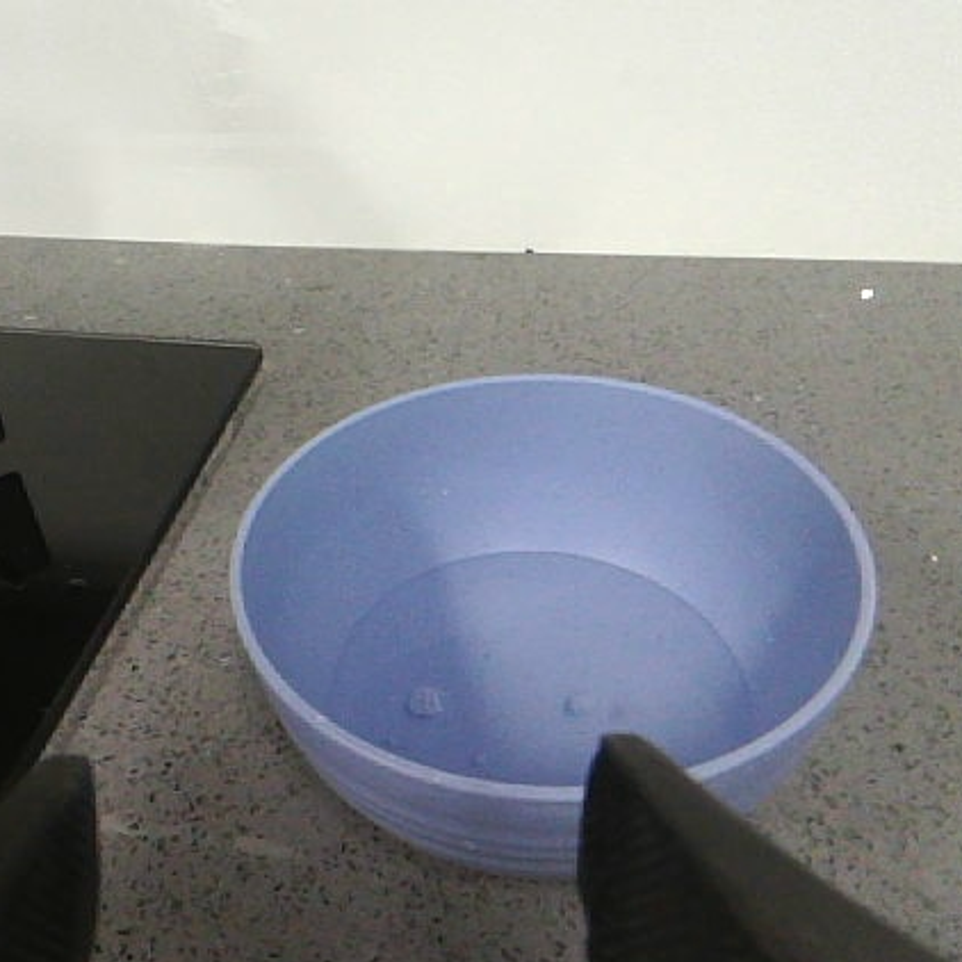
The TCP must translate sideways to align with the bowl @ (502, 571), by 2in to the right.
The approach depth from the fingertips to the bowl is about 8in.
